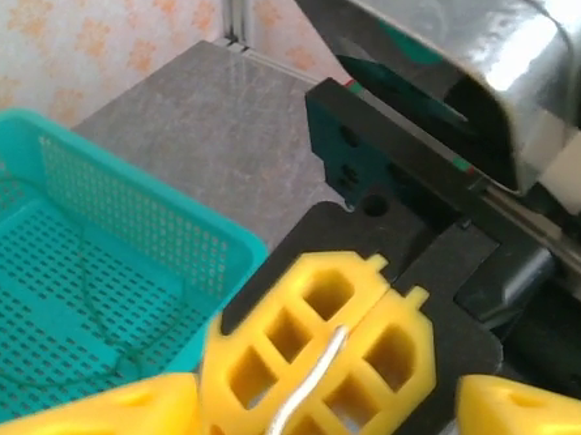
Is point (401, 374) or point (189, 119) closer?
point (401, 374)

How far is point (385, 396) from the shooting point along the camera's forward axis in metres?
0.10

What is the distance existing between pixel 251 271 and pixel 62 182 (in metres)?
0.27

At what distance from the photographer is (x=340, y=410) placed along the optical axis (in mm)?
108

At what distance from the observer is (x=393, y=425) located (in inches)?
3.71

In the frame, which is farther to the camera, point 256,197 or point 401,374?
point 256,197

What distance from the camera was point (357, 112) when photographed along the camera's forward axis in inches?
4.71

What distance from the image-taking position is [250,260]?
0.45 metres

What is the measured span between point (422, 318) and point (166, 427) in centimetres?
4.9

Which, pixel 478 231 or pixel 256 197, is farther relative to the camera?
pixel 256 197

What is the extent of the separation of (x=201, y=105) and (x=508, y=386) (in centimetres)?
70.6

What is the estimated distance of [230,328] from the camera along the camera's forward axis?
11.2 cm

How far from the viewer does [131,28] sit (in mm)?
715

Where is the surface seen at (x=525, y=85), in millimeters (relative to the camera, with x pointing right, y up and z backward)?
(24, 14, -51)

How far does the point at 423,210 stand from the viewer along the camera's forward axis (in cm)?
11.4

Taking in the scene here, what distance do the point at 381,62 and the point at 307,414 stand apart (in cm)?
6.7

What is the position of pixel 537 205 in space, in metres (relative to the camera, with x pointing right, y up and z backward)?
(0.054, 0.003, -0.108)
